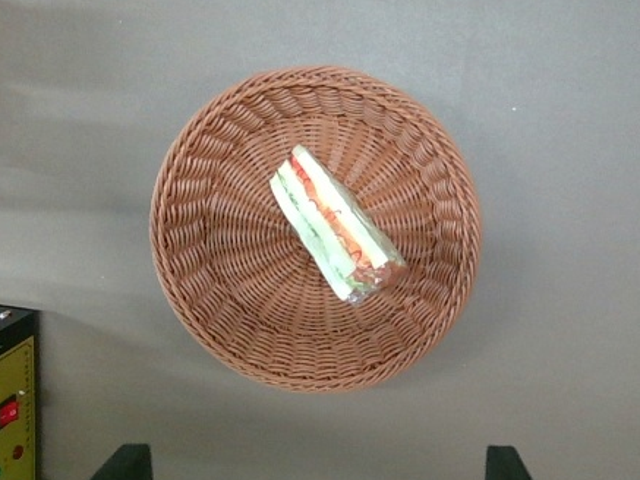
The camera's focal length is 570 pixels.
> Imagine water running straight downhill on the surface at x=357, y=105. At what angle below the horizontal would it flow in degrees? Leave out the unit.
63
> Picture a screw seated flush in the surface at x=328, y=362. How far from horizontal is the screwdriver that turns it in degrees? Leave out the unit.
32
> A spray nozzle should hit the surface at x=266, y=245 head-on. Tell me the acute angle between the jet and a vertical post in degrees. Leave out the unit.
3
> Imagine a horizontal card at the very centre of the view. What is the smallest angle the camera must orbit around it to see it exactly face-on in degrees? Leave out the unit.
13
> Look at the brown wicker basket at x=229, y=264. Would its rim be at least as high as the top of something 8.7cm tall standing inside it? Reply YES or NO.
NO.
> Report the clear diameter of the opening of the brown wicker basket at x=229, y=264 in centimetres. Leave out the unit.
27.3
